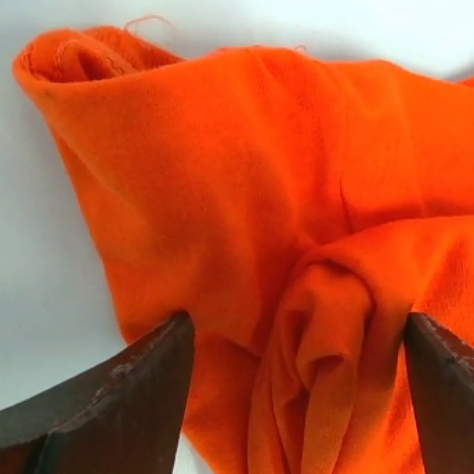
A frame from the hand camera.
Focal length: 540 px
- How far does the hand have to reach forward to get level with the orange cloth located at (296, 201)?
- approx. 0.015 metres
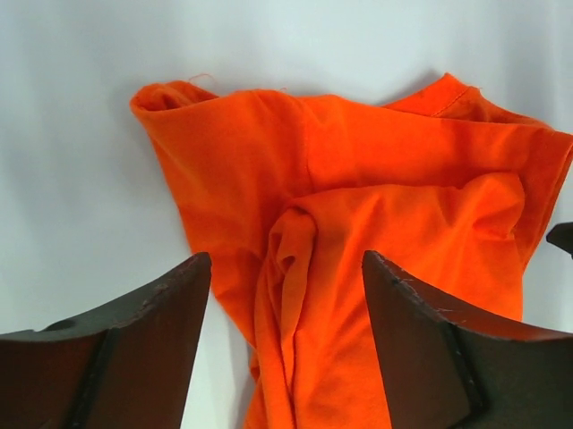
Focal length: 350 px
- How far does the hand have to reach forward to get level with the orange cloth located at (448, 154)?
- approx. 0.095 metres
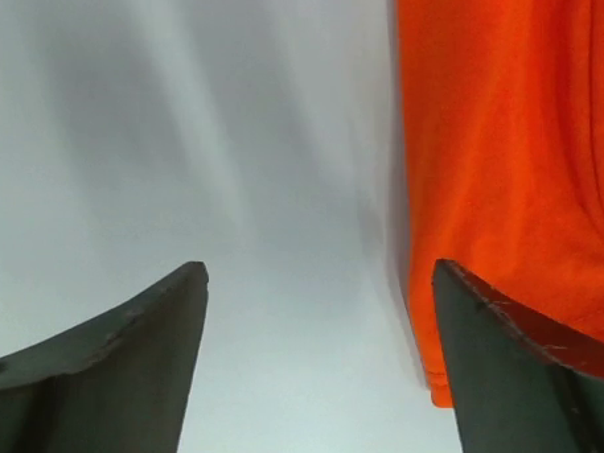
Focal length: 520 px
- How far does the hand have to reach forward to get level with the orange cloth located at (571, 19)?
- approx. 0.065 metres
